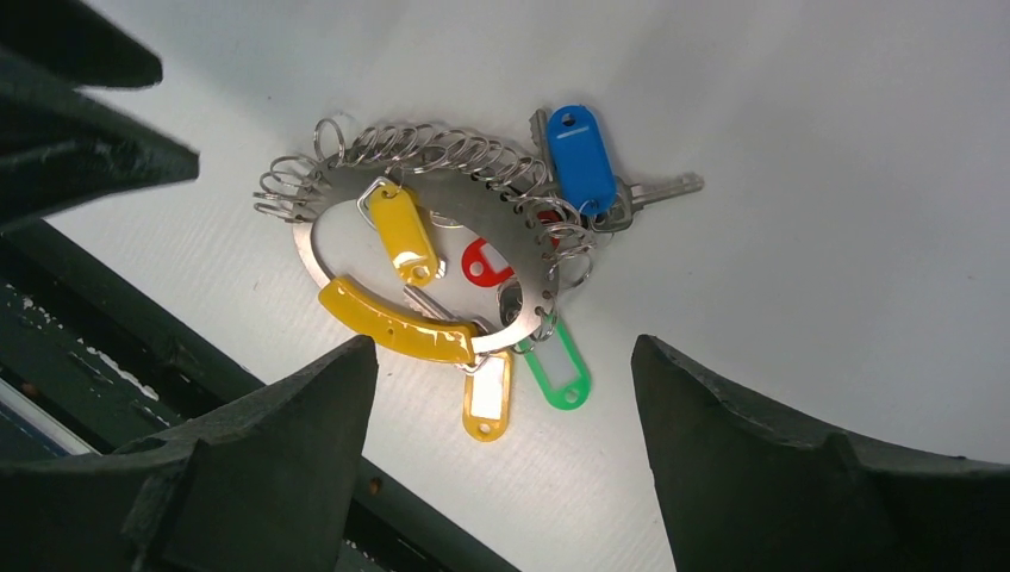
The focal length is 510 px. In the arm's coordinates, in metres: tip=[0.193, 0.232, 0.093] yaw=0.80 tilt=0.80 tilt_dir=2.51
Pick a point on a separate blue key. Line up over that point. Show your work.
Separate blue key: at (584, 169)
Where the gripper would land: (529, 308)
Gap right in the image ≈ 0.023 m
Gap up in the image ≈ 0.060 m
Image right, in the arm's axes = (cos(yaw), sin(yaw)) = (cos(0.80), sin(0.80)) = (0.697, 0.717)
Image up, in the arm's axes = (-sin(yaw), cos(yaw)) = (-0.717, 0.697)
Move = gap right × image right + gap up × image up = 0.023 × (0.697, 0.717) + 0.060 × (-0.717, 0.697) = (-0.027, 0.058) m
Target = tip + move = (0.193, 0.232) + (-0.027, 0.058) = (0.166, 0.290) m
Length of the move = √((-0.027)² + 0.058²) = 0.064 m
Lined up before the move (within 0.02 m)? 0.064 ≥ 0.02, so no
